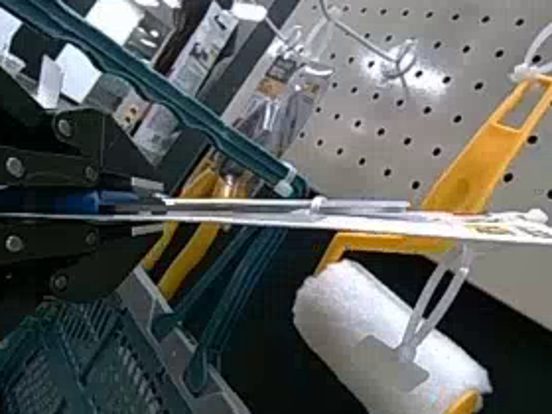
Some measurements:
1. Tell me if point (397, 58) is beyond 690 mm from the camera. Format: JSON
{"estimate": false}
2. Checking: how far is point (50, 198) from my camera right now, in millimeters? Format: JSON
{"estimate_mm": 136}
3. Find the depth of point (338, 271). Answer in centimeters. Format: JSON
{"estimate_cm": 19}
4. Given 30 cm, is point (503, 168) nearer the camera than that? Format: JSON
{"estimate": true}
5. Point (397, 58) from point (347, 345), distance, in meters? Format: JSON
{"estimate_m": 0.27}
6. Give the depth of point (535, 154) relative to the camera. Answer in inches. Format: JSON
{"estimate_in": 10}
